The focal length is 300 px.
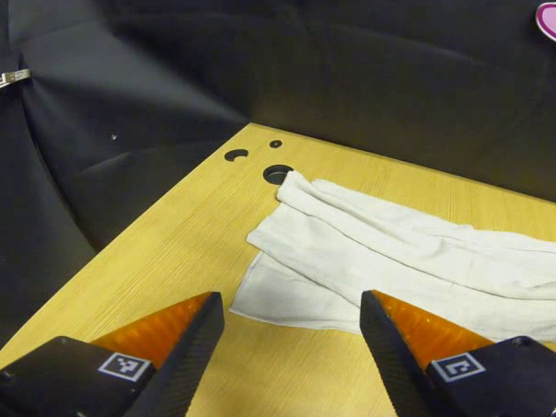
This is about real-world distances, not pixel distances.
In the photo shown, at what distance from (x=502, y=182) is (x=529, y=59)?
28.7cm

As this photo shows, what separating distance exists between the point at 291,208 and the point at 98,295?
0.307m

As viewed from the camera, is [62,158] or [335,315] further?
[62,158]

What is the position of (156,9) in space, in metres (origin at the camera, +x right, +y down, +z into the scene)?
(-0.219, -0.373, 0.362)

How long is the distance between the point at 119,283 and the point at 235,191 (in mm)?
242

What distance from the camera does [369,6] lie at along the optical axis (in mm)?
254

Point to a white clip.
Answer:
[6,81]

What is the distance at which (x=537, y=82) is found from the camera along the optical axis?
0.751 feet

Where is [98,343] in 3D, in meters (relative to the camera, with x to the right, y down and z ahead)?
(-0.071, 0.065, 0.090)

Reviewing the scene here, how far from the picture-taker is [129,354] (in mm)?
88

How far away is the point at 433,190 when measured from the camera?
45.8 centimetres

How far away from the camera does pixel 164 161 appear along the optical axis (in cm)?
65.4

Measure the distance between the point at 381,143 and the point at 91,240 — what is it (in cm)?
75.7

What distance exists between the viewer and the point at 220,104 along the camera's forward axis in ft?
1.848

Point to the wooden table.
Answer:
(256, 408)

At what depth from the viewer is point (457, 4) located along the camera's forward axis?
199 mm

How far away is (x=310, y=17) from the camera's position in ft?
0.988

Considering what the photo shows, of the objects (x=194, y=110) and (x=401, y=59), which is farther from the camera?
(x=194, y=110)

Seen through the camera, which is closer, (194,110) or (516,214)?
(516,214)
